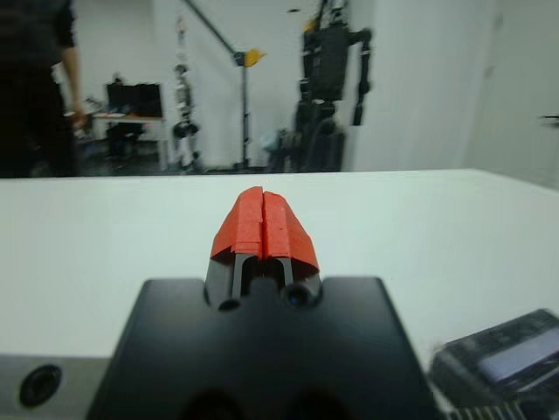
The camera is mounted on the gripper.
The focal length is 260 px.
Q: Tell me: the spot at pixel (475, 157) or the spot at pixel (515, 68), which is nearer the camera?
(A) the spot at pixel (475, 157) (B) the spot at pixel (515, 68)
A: B
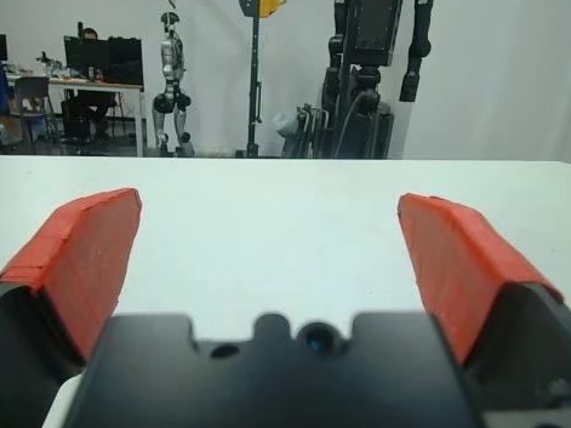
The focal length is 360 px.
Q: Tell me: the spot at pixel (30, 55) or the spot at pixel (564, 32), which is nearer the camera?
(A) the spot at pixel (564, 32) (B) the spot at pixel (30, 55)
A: A
